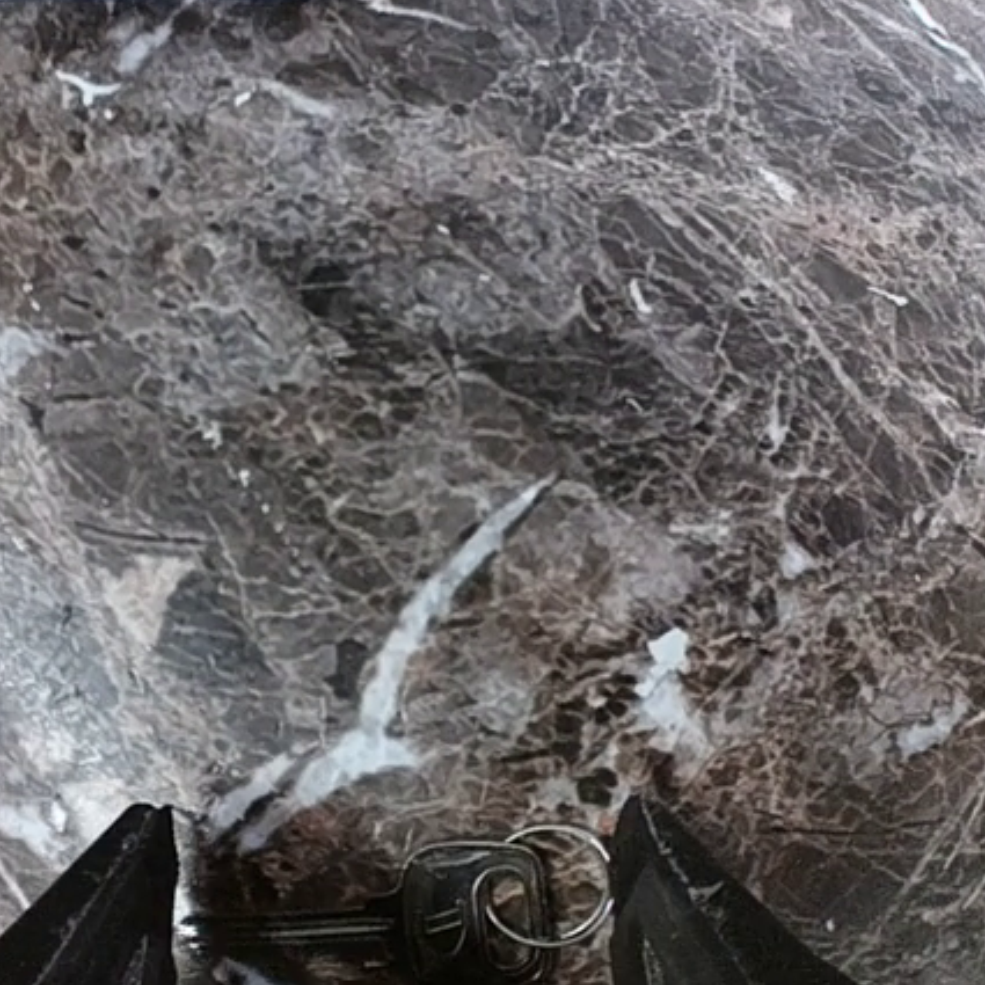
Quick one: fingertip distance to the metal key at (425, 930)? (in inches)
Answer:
The fingertips are 0.7 inches from the metal key at (425, 930).
